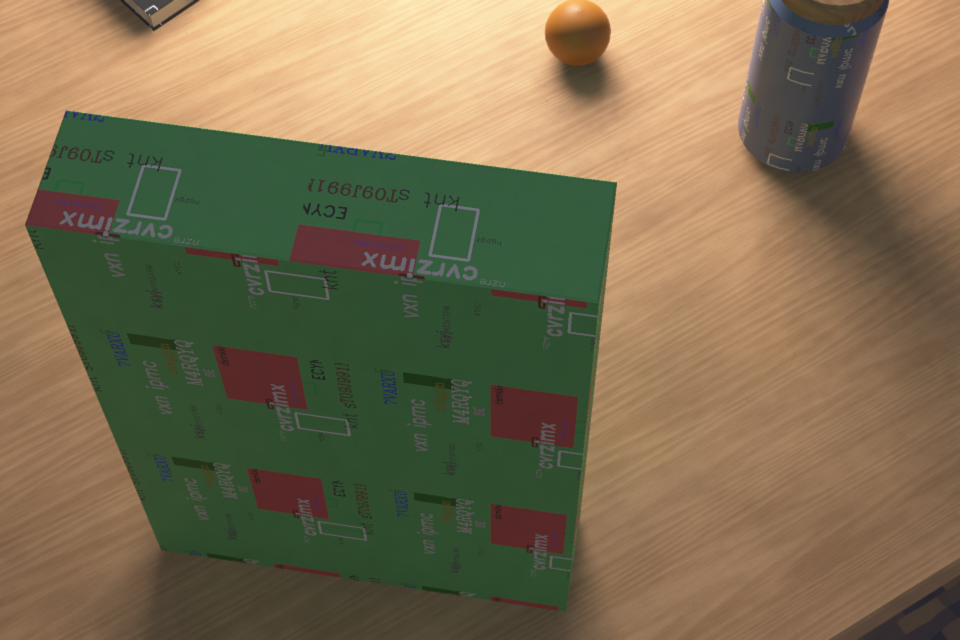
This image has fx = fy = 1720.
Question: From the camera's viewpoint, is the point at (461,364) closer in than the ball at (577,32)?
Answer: yes

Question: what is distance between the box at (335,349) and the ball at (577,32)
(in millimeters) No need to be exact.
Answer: roughly 406mm

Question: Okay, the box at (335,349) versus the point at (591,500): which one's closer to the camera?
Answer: Going with the box at (335,349).

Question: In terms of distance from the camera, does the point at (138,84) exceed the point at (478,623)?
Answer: yes

